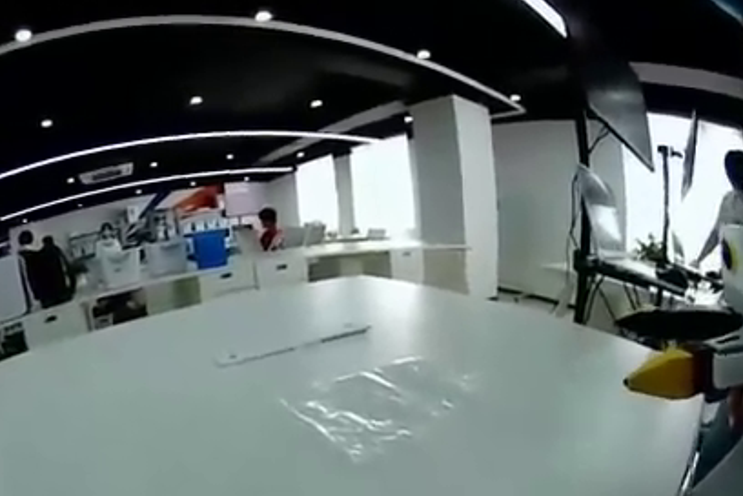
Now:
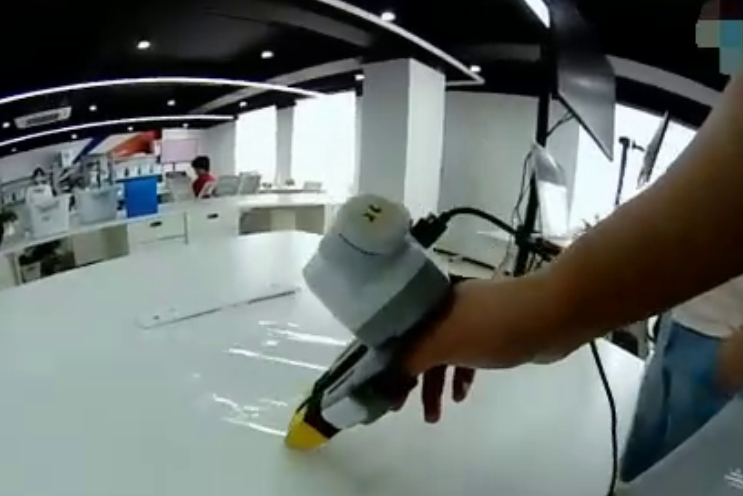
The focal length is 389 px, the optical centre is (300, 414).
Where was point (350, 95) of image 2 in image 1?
[402, 139]
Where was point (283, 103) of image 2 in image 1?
[338, 151]
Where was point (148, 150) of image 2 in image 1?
[212, 204]
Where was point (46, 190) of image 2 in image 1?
[115, 244]
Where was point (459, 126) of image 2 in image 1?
[511, 160]
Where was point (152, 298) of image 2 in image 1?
[225, 340]
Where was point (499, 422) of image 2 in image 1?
[564, 438]
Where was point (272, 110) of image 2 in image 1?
[329, 159]
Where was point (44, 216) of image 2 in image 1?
[115, 267]
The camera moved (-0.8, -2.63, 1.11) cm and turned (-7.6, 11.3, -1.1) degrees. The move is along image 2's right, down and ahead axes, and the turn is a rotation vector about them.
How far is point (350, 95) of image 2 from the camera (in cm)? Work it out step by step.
Match in image 1: (402, 139)
Lens distortion: too large to triangulate
Depth ≈ 413.4 cm
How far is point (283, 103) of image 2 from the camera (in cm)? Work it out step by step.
Match in image 1: (338, 151)
Lens distortion: too large to triangulate
Depth ≈ 498.2 cm
